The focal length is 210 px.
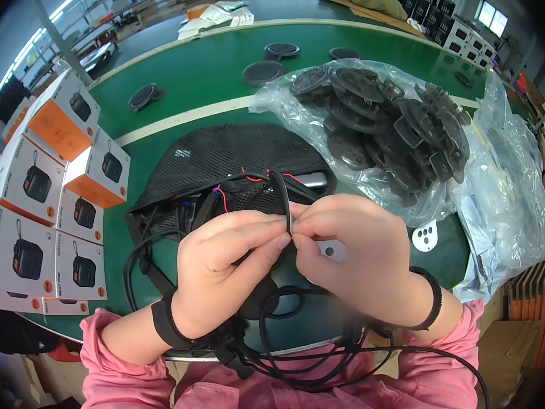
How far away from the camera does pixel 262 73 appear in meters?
0.391

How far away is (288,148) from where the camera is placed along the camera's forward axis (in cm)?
26.6

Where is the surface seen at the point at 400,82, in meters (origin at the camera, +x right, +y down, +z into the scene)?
(0.251, -0.238, 0.300)

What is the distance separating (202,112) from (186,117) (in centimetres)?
3.4

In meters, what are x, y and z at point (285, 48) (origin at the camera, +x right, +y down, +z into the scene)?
(0.036, -0.391, 0.420)

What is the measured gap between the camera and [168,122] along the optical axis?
354 mm

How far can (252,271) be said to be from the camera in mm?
143

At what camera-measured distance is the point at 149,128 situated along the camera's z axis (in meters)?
0.353

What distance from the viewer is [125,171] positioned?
0.311 metres

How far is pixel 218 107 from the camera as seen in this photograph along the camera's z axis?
14.20 inches

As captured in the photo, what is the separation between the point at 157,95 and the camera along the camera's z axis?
394 millimetres

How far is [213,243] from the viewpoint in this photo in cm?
13.0

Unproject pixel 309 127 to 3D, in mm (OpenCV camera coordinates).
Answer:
(61, -126, 324)
